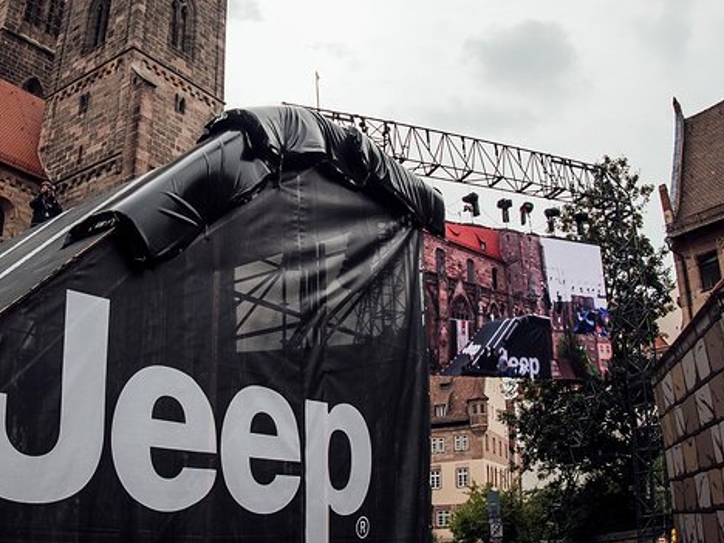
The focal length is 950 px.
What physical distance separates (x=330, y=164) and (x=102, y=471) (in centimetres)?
341

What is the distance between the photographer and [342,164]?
8.02 metres

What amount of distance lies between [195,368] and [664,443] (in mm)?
3899

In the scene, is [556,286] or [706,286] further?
[706,286]

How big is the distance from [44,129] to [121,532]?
32678 millimetres

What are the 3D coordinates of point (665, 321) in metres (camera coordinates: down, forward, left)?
(2.29, 48.26, -13.92)

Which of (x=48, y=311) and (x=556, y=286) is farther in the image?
(x=556, y=286)

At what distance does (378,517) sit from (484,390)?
48.3 m

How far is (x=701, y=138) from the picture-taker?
3369cm

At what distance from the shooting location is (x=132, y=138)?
32.4 meters

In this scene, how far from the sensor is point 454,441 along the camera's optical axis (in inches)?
2178

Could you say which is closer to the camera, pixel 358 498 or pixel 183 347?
pixel 183 347

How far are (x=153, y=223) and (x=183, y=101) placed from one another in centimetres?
3029

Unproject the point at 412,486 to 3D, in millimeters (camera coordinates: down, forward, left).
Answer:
(1770, 8062, -371)

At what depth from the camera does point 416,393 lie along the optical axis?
8.37 m

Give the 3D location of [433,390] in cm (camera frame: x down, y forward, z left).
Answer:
(725, 5990, -406)

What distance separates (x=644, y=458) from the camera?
963 inches

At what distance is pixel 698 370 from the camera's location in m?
6.71

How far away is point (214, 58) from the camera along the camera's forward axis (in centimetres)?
3779

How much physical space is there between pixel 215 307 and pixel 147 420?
104 cm

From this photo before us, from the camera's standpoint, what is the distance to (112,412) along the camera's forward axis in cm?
560

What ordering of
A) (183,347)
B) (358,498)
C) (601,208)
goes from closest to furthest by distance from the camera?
(183,347) → (358,498) → (601,208)

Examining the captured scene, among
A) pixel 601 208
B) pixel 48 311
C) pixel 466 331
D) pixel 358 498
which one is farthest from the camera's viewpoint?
pixel 601 208
